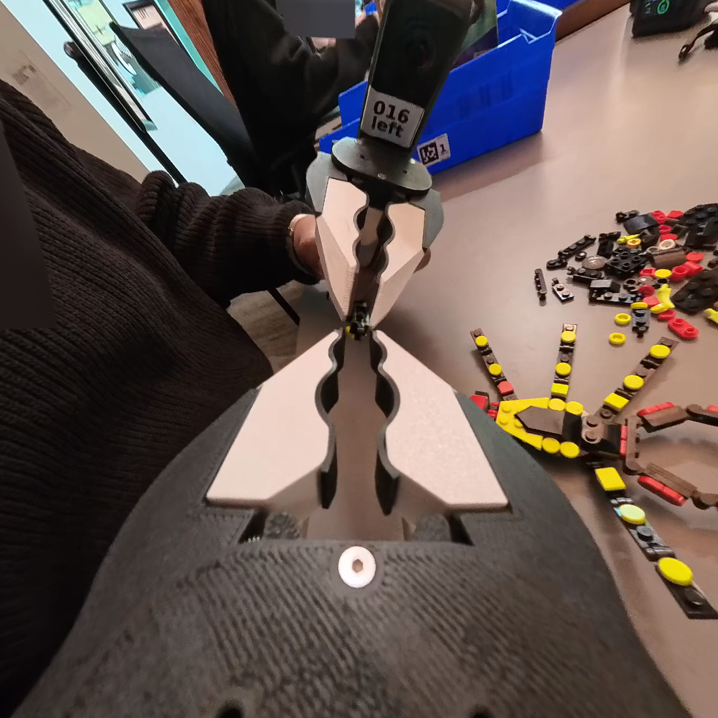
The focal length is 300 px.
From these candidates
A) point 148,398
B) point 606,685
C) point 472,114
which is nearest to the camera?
point 606,685

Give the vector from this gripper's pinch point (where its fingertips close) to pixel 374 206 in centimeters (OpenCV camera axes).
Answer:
(1.1, -9.3, 5.8)

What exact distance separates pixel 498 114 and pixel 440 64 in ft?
0.884

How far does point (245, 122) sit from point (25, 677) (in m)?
1.089

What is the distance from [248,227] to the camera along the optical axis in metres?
0.316

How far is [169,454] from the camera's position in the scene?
0.691 ft

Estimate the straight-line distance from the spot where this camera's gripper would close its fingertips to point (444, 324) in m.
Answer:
0.134

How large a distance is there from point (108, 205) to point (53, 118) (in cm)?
444.9

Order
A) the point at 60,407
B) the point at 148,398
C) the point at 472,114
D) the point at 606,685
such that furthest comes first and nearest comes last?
the point at 472,114, the point at 148,398, the point at 60,407, the point at 606,685

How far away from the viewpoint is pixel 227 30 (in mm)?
697

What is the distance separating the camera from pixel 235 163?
96.3 centimetres

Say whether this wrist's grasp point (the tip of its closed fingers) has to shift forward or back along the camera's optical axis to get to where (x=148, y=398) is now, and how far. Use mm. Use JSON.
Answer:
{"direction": "forward", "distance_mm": 72}

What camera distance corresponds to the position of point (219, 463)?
7.1 cm

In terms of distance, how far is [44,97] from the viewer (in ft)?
9.261

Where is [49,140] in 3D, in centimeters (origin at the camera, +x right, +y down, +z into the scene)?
(-22.8, -16.1, 22.2)

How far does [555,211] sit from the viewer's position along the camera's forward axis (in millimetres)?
290

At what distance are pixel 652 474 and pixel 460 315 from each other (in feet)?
0.524

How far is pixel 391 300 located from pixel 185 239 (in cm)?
27.6

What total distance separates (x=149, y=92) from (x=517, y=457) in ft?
17.465

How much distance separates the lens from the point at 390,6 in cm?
15.2

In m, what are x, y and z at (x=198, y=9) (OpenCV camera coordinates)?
(-0.672, -1.462, 1.260)

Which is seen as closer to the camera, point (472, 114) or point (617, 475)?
point (617, 475)

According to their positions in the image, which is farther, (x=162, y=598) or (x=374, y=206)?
(x=374, y=206)

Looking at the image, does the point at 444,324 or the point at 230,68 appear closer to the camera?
the point at 444,324

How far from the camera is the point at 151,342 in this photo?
0.236 metres

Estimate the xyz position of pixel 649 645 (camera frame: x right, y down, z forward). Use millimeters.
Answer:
(116, 115, 121)

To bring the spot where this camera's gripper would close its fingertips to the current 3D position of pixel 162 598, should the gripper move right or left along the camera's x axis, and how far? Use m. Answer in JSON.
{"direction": "left", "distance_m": 0.030}
